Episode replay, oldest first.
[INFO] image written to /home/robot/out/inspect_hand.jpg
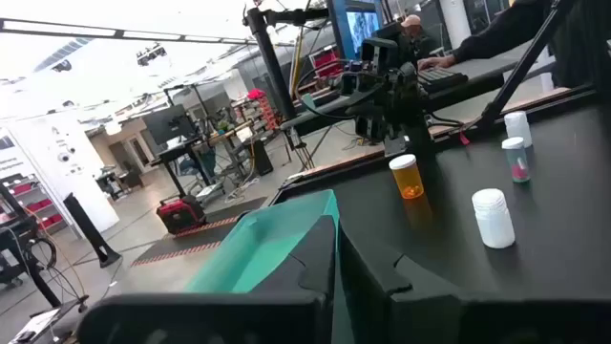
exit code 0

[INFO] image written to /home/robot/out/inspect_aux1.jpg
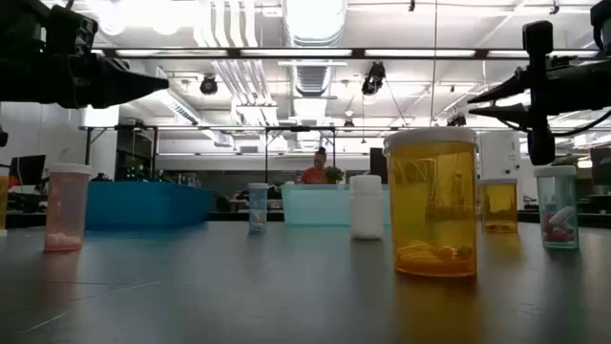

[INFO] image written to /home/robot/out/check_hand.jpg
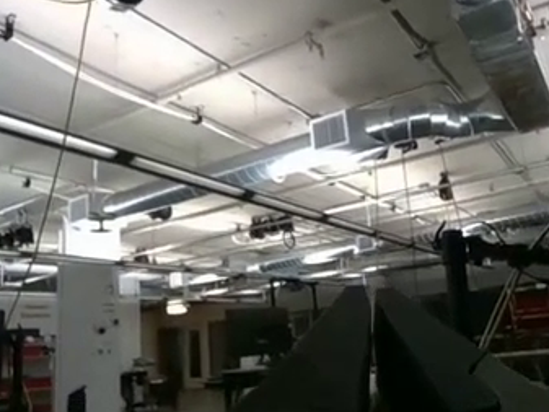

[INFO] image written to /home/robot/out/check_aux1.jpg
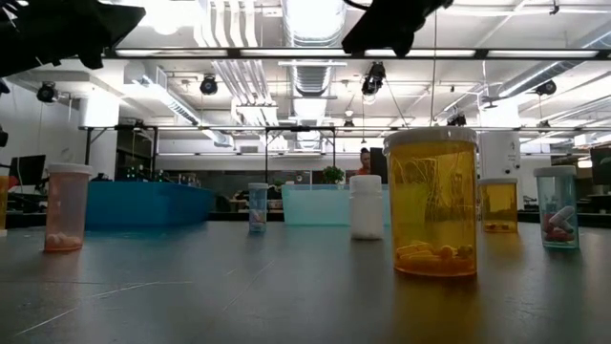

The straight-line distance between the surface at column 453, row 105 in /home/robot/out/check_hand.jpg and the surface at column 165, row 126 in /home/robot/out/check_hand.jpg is 1966 millimeters.
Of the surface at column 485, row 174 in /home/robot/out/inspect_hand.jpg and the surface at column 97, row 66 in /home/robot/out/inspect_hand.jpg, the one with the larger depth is the surface at column 97, row 66 in /home/robot/out/inspect_hand.jpg.
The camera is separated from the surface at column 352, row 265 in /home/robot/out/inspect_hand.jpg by 82 millimeters.
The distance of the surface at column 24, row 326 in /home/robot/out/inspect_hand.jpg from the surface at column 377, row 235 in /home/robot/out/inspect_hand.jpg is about 3012 millimeters.
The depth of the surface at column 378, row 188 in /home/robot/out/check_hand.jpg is 4835 millimeters.
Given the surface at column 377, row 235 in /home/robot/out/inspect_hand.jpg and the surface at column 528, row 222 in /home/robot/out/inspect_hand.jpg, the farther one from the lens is the surface at column 377, row 235 in /home/robot/out/inspect_hand.jpg.
